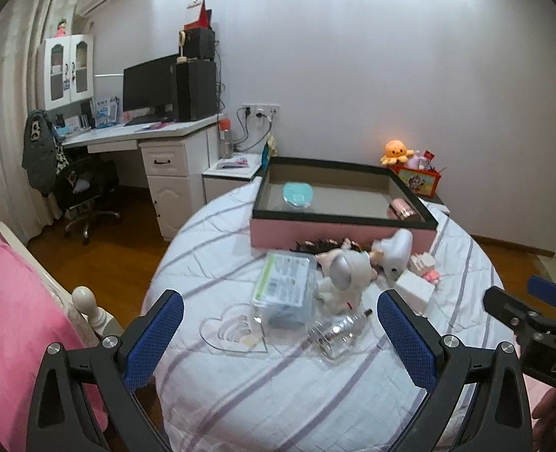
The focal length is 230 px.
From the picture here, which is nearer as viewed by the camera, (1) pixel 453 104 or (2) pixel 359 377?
(2) pixel 359 377

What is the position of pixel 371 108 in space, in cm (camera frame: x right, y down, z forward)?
(57.9, -72.6, 124.4)

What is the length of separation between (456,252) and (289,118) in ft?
4.316

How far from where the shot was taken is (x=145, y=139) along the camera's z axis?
3.482 ft

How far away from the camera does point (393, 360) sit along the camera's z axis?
184 millimetres

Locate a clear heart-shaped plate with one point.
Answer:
(232, 331)

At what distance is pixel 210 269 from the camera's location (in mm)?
285

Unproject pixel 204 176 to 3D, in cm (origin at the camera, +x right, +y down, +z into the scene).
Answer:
(-42.3, -28.6, 129.3)

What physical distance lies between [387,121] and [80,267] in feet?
7.312

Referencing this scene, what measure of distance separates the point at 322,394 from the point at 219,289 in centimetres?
16.0

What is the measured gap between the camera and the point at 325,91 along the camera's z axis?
1.249 m

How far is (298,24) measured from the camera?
103.1 cm

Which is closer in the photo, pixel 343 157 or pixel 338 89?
pixel 338 89

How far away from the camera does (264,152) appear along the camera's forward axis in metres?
1.342

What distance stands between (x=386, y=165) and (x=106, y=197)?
7.349 ft

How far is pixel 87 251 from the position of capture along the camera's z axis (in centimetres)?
126.3

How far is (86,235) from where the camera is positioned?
1.315 metres

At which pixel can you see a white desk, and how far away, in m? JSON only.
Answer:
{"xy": [131, 135], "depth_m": 1.050}

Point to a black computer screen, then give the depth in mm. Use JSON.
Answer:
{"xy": [146, 86], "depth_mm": 1235}

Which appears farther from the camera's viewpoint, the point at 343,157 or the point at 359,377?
the point at 343,157
